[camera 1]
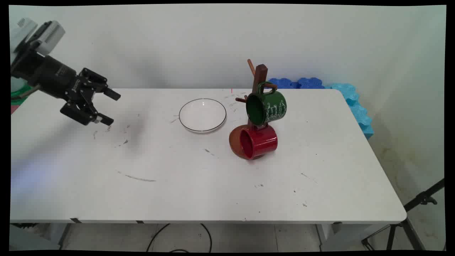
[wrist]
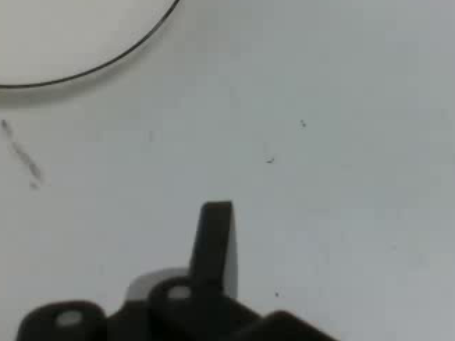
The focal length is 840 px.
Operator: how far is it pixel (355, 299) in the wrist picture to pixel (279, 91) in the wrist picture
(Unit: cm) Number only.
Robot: 11.5
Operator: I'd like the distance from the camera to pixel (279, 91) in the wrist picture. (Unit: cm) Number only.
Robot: 44.2
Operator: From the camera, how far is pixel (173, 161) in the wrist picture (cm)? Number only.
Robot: 43.6
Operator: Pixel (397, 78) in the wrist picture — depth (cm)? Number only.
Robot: 43.8
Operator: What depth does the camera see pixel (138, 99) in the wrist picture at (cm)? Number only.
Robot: 44.7
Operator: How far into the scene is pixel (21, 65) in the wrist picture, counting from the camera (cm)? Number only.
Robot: 45.5
